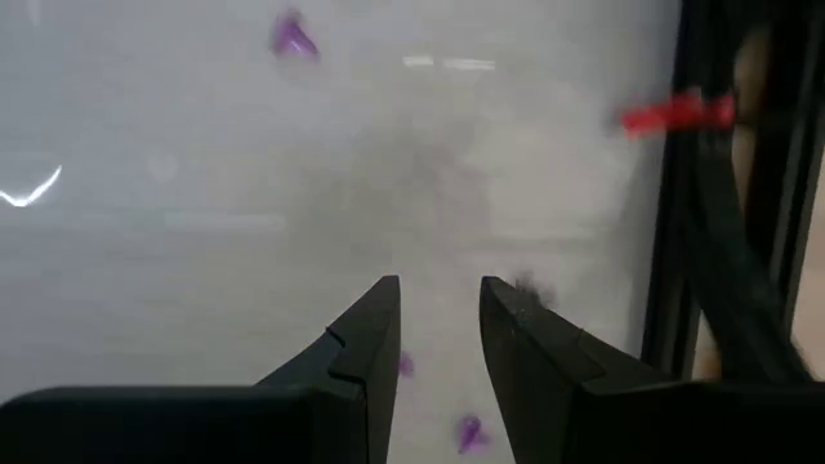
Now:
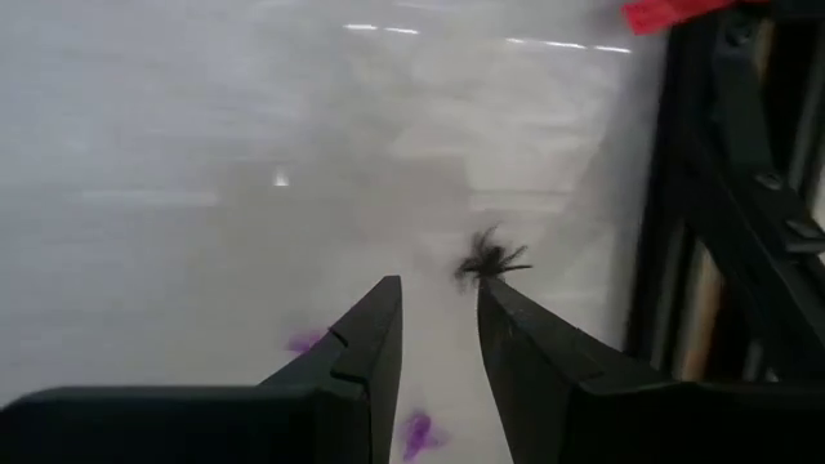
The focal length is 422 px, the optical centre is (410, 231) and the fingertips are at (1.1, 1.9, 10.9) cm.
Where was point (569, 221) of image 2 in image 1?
[589, 266]
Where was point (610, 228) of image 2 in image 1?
[624, 274]
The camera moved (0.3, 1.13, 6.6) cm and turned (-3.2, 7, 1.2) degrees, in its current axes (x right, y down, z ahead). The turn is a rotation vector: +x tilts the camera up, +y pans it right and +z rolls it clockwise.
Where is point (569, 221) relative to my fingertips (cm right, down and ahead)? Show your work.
Match in image 1: (589, 266)
Lens distortion: small
With the camera's turn undone = (589, 266) rotated by (3.2, -7, -1.2) degrees = (531, 238)
Shift in x = 531 - 569 = -38 px
Pixels from centre = 531 - 410 = 121 px
Depth = (focal length × move right - pixels from centre × move ahead) / shift = (422 × 0.3 - 121 × 6.6) / (-38) = (126.6 - 798.6) / (-38) = -672 / (-38) = 17.7 cm
Right of the camera = (x - centre x) × depth / focal length = (569 - 410) × 17.7 / 422 = 6.7 cm
Down from the camera = (y - centre y) × depth / focal length = (221 - 231) × 17.7 / 422 = -0.4 cm
From the fingertips = (right, down, depth) - fingertips = (6.7, -0.4, 17.7) - (1.1, 1.9, 10.9) = (5.6, -2.3, 6.8) cm
Would closing now pinch that exact spot? no
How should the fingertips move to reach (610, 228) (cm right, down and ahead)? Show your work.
Match in image 1: (624, 274)
Lens distortion: small
With the camera's turn undone = (624, 274) rotated by (3.2, -7, -1.2) degrees = (563, 245)
Shift in x = 563 - 610 = -47 px
Pixels from centre = 563 - 410 = 153 px
Depth = (focal length × move right - pixels from centre × move ahead) / shift = (422 × 0.3 - 153 × 6.6) / (-47) = (126.6 - 1009.8) / (-47) = -883.2 / (-47) = 18.8 cm
Right of the camera = (x - centre x) × depth / focal length = (610 - 410) × 18.8 / 422 = 8.9 cm
Down from the camera = (y - centre y) × depth / focal length = (228 - 231) × 18.8 / 422 = -0.1 cm
From the fingertips = (right, down, depth) - fingertips = (8.9, -0.1, 18.8) - (1.1, 1.9, 10.9) = (7.8, -2.0, 7.9) cm
Would closing now pinch that exact spot? no
